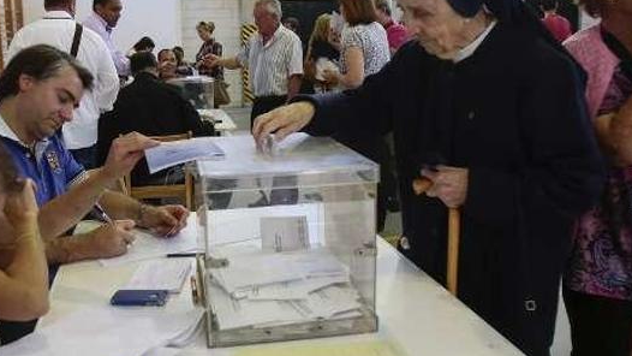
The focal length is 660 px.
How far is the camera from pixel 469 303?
1493mm

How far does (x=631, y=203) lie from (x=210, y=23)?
7104 millimetres

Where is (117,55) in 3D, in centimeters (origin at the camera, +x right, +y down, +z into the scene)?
(-158, -97, 511)

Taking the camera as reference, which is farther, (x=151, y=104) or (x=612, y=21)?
(x=151, y=104)

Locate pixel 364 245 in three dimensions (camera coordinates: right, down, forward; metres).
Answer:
(0.10, 0.14, 1.37)

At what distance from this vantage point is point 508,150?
140cm

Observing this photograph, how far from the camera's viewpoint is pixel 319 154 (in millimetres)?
1404

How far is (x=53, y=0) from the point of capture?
375cm

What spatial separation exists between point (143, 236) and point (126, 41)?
6.62 m

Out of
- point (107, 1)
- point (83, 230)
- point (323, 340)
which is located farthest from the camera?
point (107, 1)

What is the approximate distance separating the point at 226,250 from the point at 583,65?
895 mm

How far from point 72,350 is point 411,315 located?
2.14ft

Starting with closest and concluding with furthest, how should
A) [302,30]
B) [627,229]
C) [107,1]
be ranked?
[627,229] → [107,1] → [302,30]

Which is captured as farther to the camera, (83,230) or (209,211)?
(83,230)

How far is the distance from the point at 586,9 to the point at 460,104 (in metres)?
0.46

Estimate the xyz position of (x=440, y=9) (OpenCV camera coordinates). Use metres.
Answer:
(0.25, -0.34, 1.35)

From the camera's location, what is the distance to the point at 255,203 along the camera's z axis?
1363 millimetres

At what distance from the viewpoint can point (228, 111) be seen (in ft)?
28.0

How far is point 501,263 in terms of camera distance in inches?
56.0

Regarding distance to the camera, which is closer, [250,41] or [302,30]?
[250,41]

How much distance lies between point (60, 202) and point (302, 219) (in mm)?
652

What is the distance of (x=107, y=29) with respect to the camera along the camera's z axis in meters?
4.67

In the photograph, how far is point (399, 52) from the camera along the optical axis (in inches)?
65.1
